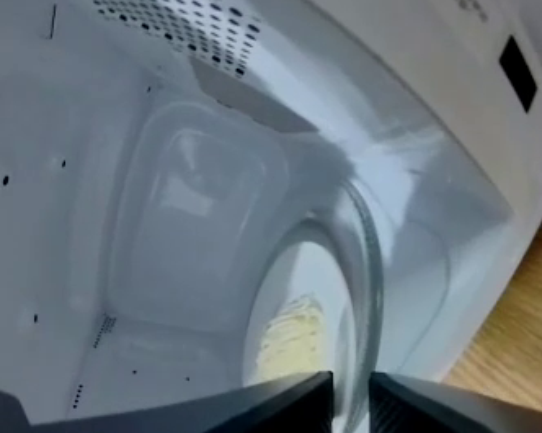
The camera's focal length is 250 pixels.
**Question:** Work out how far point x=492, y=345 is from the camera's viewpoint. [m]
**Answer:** 0.080 m

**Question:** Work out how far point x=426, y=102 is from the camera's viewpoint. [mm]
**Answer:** 44 mm

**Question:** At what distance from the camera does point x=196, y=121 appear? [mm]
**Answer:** 266 mm

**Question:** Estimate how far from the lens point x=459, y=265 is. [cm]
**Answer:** 7.7 cm

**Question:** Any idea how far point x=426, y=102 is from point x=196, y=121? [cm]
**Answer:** 25.9 cm

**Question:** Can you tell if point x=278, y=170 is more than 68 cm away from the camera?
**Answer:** nope

